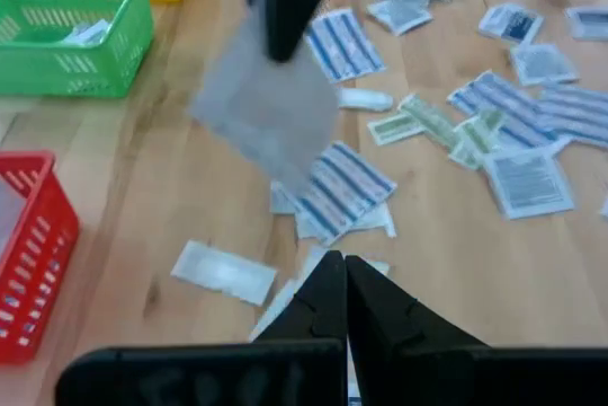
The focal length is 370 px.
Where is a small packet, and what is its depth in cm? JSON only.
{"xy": [543, 65], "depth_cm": 31.0}
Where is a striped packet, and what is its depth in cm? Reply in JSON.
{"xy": [580, 116], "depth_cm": 27.8}
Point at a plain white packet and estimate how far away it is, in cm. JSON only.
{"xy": [265, 100], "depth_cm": 15.1}
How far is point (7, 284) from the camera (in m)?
0.168
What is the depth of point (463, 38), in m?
0.332
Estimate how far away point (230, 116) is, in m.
0.143
